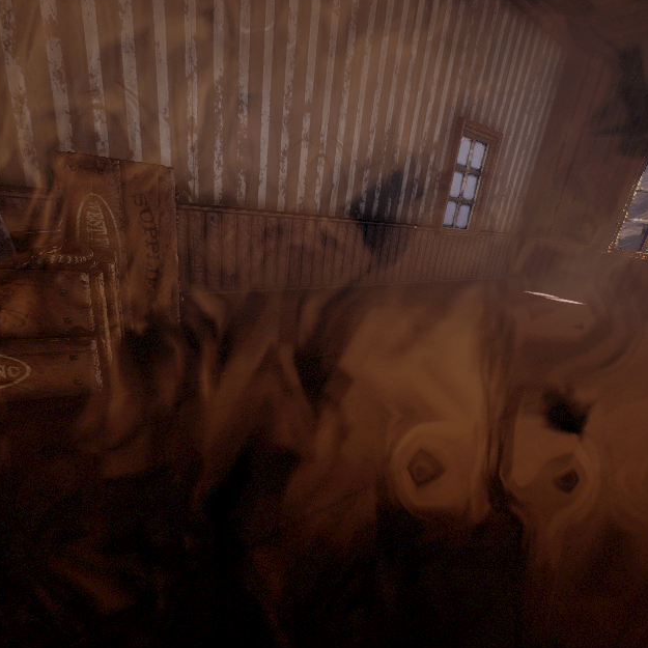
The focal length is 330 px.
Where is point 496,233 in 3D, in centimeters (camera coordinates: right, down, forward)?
(309, -162, 591)

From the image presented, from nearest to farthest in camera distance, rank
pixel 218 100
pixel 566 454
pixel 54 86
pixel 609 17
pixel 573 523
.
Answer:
pixel 573 523 → pixel 566 454 → pixel 54 86 → pixel 218 100 → pixel 609 17

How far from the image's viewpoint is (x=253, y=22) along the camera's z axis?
2824mm

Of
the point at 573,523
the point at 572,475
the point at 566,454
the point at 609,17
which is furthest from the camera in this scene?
the point at 609,17

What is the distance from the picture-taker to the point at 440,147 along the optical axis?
14.8 feet

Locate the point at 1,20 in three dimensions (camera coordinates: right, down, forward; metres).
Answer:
(-2.02, -1.90, 2.09)

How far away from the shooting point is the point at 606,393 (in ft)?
7.43

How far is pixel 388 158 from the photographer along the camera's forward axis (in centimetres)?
408

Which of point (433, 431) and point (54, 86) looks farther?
point (54, 86)

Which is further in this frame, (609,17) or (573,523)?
(609,17)

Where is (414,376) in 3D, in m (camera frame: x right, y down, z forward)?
(0.60, 0.35, 2.18)

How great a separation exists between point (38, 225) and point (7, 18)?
1.38 metres

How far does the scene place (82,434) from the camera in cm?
138

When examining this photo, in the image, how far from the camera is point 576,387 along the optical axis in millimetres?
2304

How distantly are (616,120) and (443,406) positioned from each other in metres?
6.03

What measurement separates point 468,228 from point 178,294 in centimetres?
485

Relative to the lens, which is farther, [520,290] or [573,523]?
[520,290]

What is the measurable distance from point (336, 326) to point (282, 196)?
158cm

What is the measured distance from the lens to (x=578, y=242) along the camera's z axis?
554 cm

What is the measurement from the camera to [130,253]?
212cm

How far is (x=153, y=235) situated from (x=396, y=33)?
351cm

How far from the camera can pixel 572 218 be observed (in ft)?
18.2

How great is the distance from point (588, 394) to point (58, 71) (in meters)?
4.24
